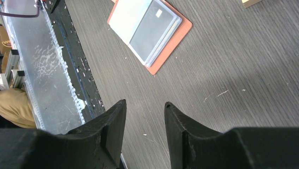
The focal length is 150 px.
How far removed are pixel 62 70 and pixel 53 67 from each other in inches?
2.78

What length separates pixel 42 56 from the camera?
0.564 m

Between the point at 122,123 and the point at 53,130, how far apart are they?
23.94 inches

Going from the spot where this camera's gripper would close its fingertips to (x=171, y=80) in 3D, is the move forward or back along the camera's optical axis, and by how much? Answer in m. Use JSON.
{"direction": "forward", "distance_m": 0.103}

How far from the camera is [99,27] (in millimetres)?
345

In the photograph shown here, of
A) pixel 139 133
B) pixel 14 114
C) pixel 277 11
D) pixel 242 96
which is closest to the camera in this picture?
pixel 277 11

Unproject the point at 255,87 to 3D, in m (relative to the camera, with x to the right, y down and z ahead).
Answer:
(0.130, 0.001, 0.181)

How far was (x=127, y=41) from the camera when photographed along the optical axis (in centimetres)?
28.4

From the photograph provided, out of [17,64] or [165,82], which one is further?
[17,64]

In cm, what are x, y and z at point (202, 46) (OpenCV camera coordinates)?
(7.6, -5.6, 21.3)

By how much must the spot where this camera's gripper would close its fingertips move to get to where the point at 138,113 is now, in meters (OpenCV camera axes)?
(-0.015, 0.037, 0.159)

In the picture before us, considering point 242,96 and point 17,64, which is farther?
point 17,64

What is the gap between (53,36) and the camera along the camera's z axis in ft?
1.581

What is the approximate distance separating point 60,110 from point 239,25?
569mm

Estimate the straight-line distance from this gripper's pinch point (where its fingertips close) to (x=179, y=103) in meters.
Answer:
0.113

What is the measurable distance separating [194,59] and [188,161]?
181 millimetres

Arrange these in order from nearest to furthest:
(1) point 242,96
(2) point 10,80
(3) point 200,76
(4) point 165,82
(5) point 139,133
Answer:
(1) point 242,96 < (3) point 200,76 < (4) point 165,82 < (5) point 139,133 < (2) point 10,80

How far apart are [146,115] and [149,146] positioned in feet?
0.216

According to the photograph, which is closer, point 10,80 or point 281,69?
point 281,69

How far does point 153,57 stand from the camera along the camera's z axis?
252 mm

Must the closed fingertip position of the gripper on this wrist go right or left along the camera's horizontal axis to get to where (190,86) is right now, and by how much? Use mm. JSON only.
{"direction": "right", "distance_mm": 68}

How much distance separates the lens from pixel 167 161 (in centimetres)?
28.0

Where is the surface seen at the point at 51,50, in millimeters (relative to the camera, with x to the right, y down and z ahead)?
(-324, -122, 508)

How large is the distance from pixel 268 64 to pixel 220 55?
0.173 feet

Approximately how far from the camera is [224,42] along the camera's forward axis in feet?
0.642

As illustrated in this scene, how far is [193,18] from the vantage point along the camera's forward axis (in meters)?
0.215

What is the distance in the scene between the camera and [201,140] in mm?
48
